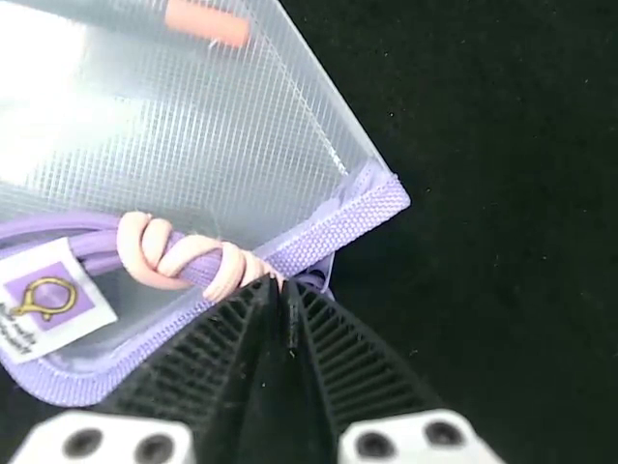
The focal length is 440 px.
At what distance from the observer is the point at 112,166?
5.93 inches

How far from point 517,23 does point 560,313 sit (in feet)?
0.387

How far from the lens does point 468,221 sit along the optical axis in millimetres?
175

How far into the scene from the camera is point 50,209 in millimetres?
149

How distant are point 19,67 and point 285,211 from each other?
100 mm

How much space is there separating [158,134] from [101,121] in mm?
19

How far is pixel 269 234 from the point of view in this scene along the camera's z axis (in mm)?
161

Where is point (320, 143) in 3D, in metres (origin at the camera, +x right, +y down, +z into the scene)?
(0.004, -0.033, 0.163)

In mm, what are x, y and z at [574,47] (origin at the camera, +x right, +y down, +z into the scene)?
(109, -76, 182)

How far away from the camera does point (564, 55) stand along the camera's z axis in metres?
0.180

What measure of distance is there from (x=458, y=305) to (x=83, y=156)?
0.148m

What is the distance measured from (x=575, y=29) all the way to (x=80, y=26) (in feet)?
0.627

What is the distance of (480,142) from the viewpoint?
6.91 inches

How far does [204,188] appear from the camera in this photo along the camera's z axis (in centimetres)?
15.7

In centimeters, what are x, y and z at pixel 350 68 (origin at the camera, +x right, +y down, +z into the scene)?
(1.6, -6.1, 16.4)

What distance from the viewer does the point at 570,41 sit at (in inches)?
7.15

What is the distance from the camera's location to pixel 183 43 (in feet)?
0.500

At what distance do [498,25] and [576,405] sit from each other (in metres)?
0.157
